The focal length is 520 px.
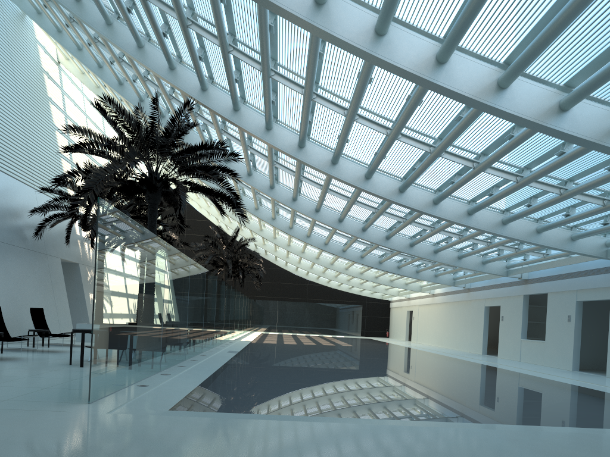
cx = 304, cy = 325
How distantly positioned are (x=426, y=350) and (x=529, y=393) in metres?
15.7

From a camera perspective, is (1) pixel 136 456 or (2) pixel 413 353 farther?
(2) pixel 413 353

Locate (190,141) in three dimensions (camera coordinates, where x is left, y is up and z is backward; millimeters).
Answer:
(4245, 6844, -19327)

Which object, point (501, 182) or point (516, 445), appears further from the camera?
point (501, 182)

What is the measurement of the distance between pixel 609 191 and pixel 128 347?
32.9 ft

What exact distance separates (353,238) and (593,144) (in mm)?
14575

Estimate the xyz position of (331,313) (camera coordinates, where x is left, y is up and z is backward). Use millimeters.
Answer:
(-2209, 931, -43278)

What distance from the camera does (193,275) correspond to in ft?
46.0

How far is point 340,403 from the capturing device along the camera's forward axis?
8039mm

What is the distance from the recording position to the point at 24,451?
4.32 meters

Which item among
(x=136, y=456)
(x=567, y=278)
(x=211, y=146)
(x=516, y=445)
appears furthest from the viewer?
(x=567, y=278)

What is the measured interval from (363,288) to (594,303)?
21109mm

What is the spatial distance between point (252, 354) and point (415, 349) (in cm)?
1203

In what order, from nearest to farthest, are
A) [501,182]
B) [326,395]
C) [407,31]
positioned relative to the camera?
[407,31] → [326,395] → [501,182]

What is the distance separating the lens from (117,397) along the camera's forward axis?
727cm

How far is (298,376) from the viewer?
37.7 feet

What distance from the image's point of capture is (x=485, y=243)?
667 inches

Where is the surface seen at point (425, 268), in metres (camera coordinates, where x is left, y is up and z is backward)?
(-5.65, 2.64, -24.31)

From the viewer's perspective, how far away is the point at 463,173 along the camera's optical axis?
1207cm

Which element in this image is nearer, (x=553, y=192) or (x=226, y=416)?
(x=226, y=416)

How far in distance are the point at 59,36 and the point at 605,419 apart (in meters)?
21.3

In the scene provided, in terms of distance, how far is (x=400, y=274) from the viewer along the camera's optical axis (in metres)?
25.9

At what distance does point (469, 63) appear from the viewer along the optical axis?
7.43m
